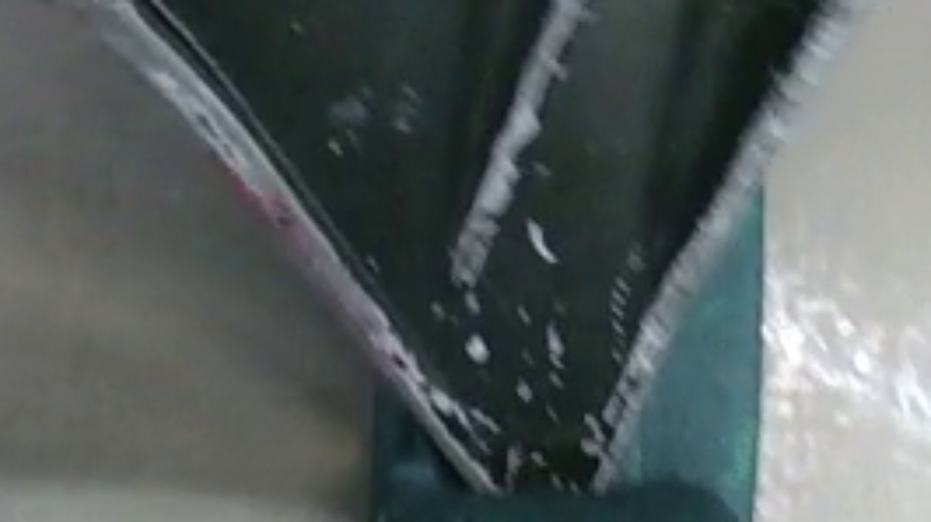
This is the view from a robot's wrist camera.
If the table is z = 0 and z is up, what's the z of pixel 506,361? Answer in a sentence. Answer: It's 3.0 centimetres up.
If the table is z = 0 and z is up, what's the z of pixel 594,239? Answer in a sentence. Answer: Its height is 3.8 centimetres.
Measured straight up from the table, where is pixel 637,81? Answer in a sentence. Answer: It's 4.9 centimetres up.
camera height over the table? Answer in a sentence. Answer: The camera is at 16.0 centimetres.
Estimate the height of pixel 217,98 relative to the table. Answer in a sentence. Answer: It's 5.7 centimetres up.
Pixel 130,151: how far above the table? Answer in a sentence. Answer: It's 0.0 centimetres up.
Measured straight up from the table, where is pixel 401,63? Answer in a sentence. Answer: Its height is 5.4 centimetres.
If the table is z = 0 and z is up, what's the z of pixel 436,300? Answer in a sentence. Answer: Its height is 3.6 centimetres.
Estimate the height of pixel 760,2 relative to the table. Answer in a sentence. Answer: Its height is 5.5 centimetres.
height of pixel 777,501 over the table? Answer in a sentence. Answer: Its height is 0.0 centimetres.
